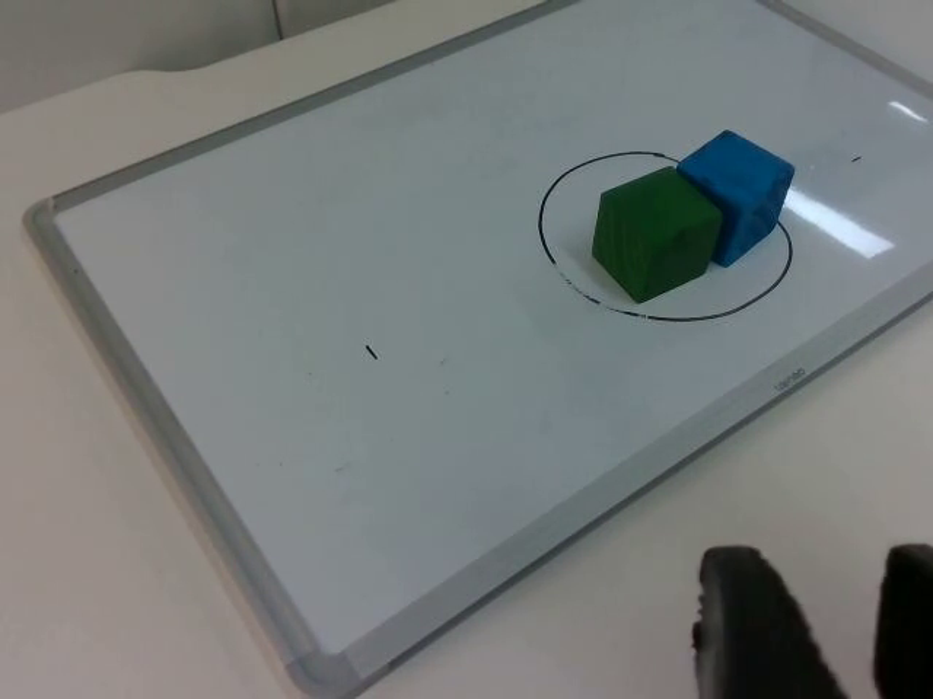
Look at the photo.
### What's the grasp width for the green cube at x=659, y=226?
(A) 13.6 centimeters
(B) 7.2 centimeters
(B) 7.2 centimeters

